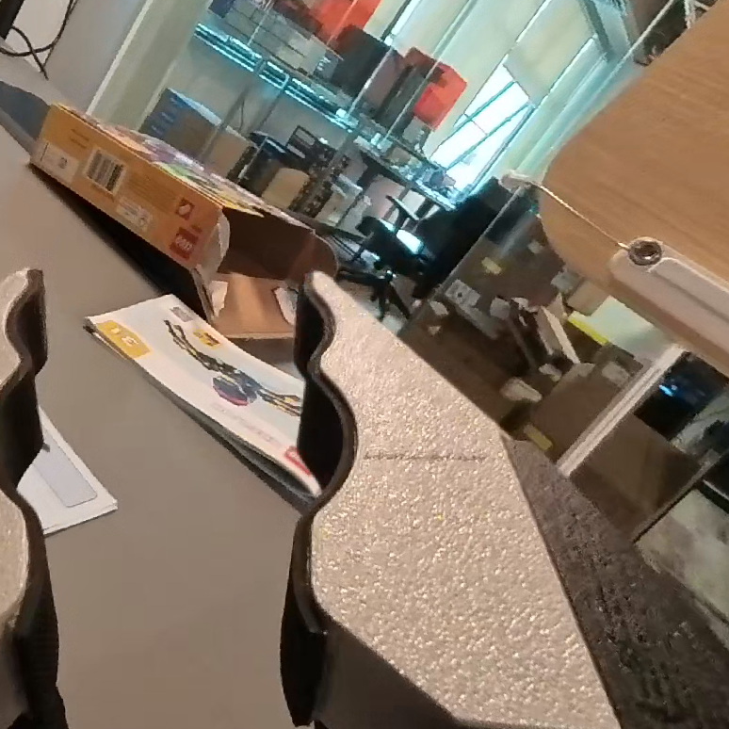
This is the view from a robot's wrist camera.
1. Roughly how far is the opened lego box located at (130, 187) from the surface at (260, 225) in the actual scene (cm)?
About 9.2 cm.
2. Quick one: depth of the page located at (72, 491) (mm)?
About 238 mm.
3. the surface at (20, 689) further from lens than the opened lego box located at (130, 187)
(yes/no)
No.
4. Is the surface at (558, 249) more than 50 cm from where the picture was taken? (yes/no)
No.
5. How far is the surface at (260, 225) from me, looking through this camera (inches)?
About 19.9 in.
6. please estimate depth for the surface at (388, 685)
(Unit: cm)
About 6.9 cm.
